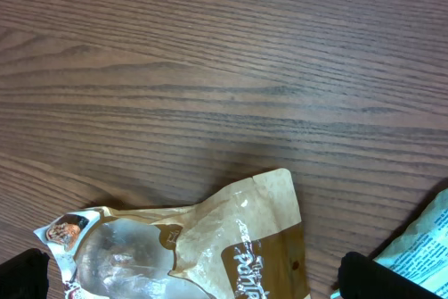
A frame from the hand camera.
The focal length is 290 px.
Distance of the packet seen at (200, 261) from the gripper fingertips?
approx 5.0 inches
